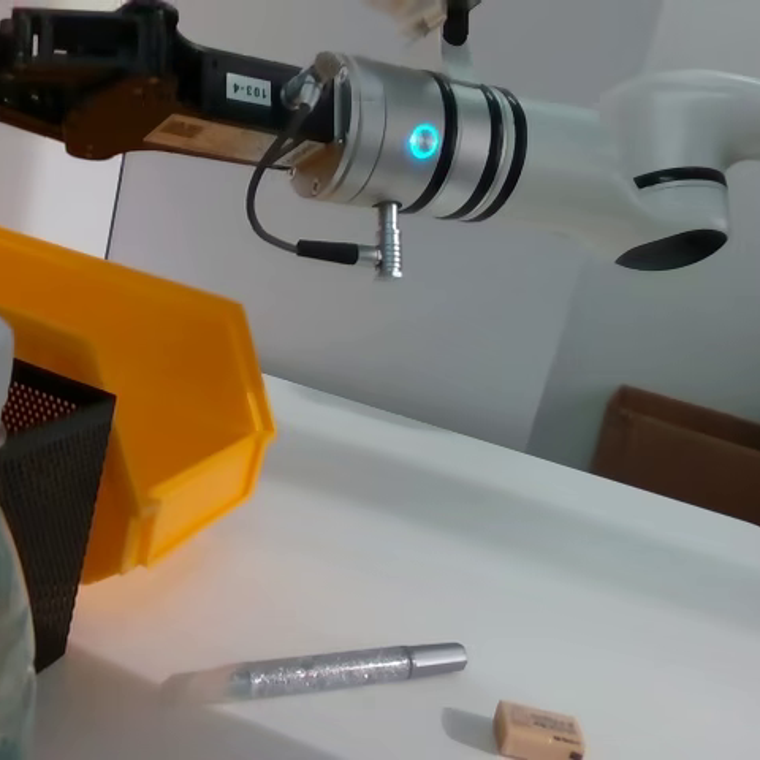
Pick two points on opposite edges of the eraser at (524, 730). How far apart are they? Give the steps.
Real size ≈ 3.4 cm
Opposite edges: (494, 730), (580, 730)
Size in the image = 580 - 494 = 86 px
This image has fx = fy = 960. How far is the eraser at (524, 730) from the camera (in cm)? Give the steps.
Distance = focal length · real size / size in the image = 960 · 3.4 / 86 = 38.0 cm
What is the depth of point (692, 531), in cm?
67.5
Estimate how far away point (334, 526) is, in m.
0.549
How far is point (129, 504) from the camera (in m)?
0.371
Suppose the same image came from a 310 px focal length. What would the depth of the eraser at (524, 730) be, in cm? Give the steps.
Distance = focal length · real size / size in the image = 310 · 3.4 / 86 = 12.3 cm
